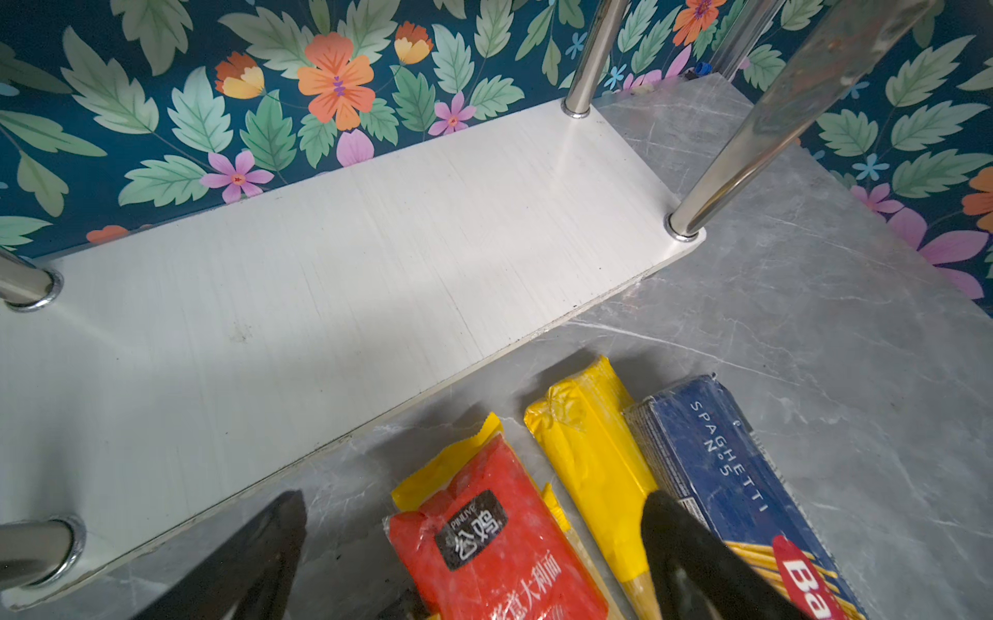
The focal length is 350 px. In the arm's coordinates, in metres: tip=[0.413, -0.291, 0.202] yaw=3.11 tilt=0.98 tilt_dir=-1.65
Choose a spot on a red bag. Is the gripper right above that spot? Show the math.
Red bag: pixel (484, 549)
Where the gripper would land: (458, 519)
Error right in the picture ≈ 0.013 m
Error up in the picture ≈ -0.014 m
Picture right, in the arm's axes = (cos(yaw), sin(yaw)) = (cos(3.11), sin(3.11)) = (-1.000, 0.032)
Picture up, in the arm's axes = (-sin(yaw), cos(yaw)) = (-0.032, -1.000)
Move = error right × picture right + error up × picture up = 0.013 × (-1.000, 0.032) + (-0.014) × (-0.032, -1.000) = (-0.013, 0.014) m
Goal = tip + move = (0.413, -0.291) + (-0.013, 0.014) = (0.400, -0.277) m
Distance to move = √((-0.013)² + 0.014²) = 0.019 m
Lined up (within 0.02 m)? 0.019 < 0.02, so yes
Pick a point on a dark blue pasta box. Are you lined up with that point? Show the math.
Dark blue pasta box: pixel (705, 457)
Where the gripper would land: (458, 519)
Error right in the picture ≈ 0.160 m
Error up in the picture ≈ 0.032 m
Picture right, in the arm's axes = (cos(yaw), sin(yaw)) = (cos(3.11), sin(3.11)) = (-1.000, 0.032)
Picture up, in the arm's axes = (-sin(yaw), cos(yaw)) = (-0.032, -1.000)
Move = error right × picture right + error up × picture up = 0.160 × (-1.000, 0.032) + 0.032 × (-0.032, -1.000) = (-0.161, -0.027) m
Goal = tip + move = (0.413, -0.291) + (-0.161, -0.027) = (0.252, -0.318) m
Distance to move = √((-0.161)² + (-0.027)²) = 0.163 m
Lined up (within 0.02 m)? 0.163 ≥ 0.02, so no
